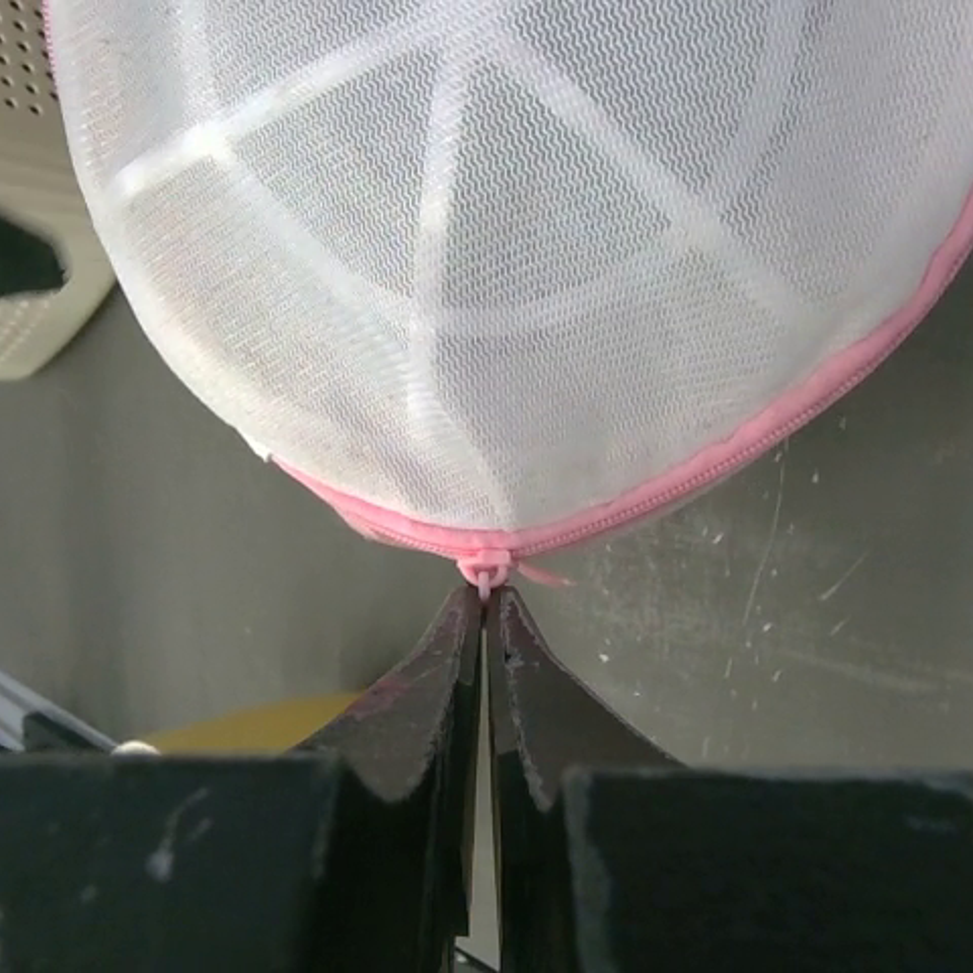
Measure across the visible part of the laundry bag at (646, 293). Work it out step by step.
Physical size ~ 13.7 cm
Endpoints: (126, 293), (939, 293)
Apparent size = 939 - 126 = 813 px
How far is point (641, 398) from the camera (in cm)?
12.5
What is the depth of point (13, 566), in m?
0.594
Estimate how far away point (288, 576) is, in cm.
36.6
